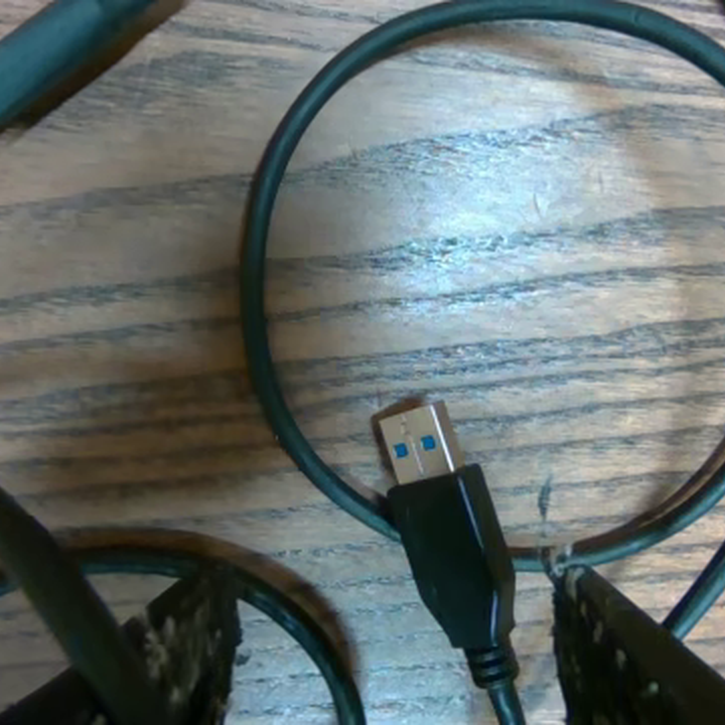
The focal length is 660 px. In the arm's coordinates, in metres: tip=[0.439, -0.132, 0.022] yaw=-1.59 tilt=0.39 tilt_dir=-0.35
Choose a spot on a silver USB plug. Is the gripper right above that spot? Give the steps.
Silver USB plug: at (421, 442)
Spot straight below the gripper: (379, 536)
Offset right in the picture: about 0.007 m
Offset up in the picture: about 0.018 m
Picture right, in the arm's axes = (cos(yaw), sin(yaw)) = (cos(-1.59), sin(-1.59)) = (-0.019, -1.000)
Picture up, in the arm's axes = (-sin(yaw), cos(yaw)) = (1.000, -0.019)
Move = offset right * picture right + offset up * picture up = 0.007 * (-0.019, -1.000) + 0.018 * (1.000, -0.019) = (0.018, -0.007) m
New position = tip + move = (0.439, -0.132) + (0.018, -0.007) = (0.457, -0.139) m
Length of the move = sqrt(0.018^2 + (-0.007)^2) = 0.019 m
Lined up (within 0.02 m)? 0.019 < 0.02, so yes
